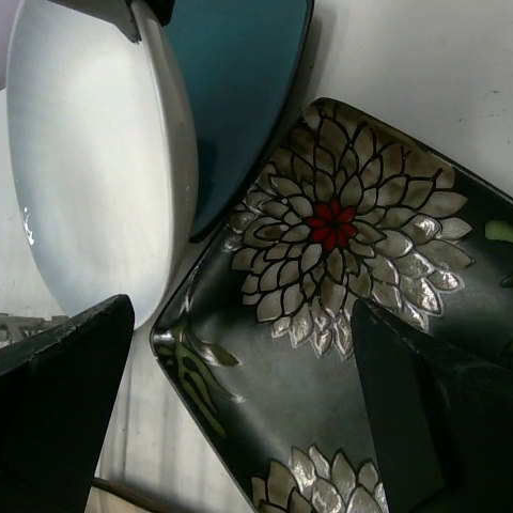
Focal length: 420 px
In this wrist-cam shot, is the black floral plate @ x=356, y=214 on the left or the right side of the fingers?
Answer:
Right.
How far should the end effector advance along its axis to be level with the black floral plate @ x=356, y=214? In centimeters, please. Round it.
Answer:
8 centimetres.
